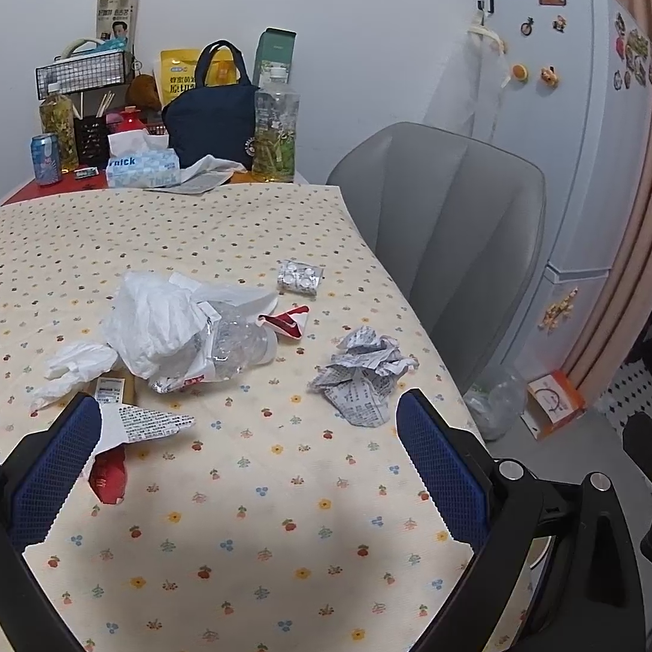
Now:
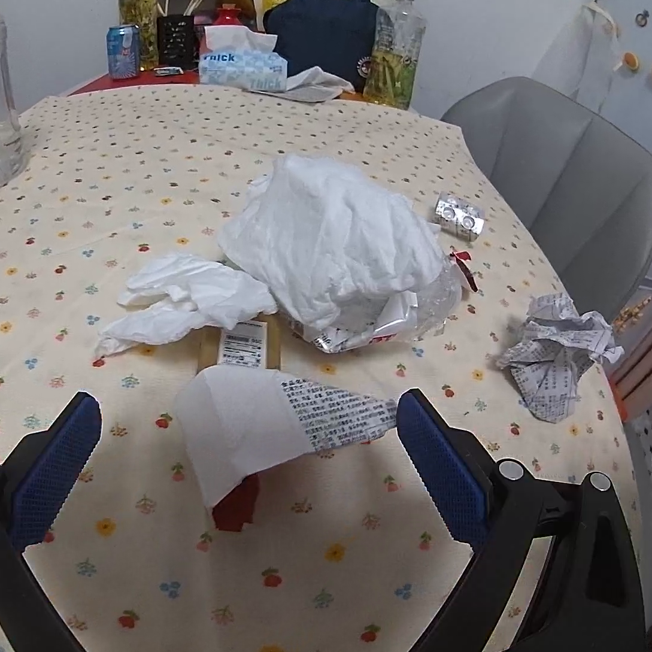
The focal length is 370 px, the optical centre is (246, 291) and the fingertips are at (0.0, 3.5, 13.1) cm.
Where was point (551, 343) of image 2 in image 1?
[340, 367]
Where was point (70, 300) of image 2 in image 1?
[14, 378]
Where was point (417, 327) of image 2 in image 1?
[217, 371]
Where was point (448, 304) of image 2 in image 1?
[258, 351]
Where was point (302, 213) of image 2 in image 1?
[129, 310]
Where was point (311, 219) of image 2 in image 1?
[132, 314]
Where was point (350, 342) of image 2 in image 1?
[172, 385]
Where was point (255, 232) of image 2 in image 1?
[114, 323]
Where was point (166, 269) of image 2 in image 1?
[70, 352]
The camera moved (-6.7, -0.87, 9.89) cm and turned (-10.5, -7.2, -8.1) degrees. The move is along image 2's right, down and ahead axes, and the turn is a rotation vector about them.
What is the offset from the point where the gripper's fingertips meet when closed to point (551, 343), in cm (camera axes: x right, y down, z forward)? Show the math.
Same point in image 1: (340, 367)
Lens distortion: too large to triangulate
Depth ≈ 14.2 cm
Right of the camera ≈ 16.0 cm
Down from the camera ≈ 2.7 cm
Offset = (right, down, depth) - fingertips = (16.0, 2.7, 14.2) - (0.0, 3.5, 13.1) = (16.0, -0.8, 1.1) cm
Is that point where the fingertips would close? no
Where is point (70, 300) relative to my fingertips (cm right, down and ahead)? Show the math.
Same point in image 1: (14, 378)
Lens distortion: too large to triangulate
Depth ≈ 19.6 cm
Right of the camera ≈ -10.1 cm
Down from the camera ≈ 0.5 cm
Offset = (right, down, depth) - fingertips = (-10.1, 0.5, 19.6) - (0.0, 3.5, 13.1) = (-10.1, -3.0, 6.5) cm
Is that point where the fingertips would close? no
